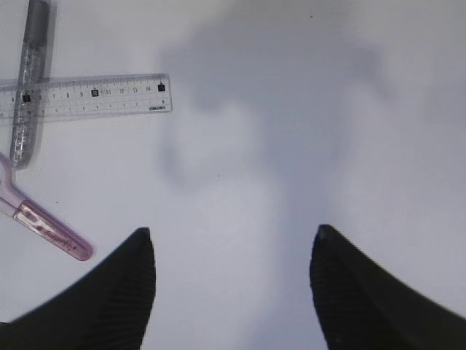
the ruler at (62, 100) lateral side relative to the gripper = left
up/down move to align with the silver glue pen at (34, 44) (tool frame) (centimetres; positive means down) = -4.2
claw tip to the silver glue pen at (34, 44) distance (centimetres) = 23.9
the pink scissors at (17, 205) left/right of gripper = left
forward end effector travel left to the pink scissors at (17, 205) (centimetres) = 15.8
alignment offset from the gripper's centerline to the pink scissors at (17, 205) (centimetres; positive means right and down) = -17.2, 8.2
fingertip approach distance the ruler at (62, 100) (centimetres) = 18.0
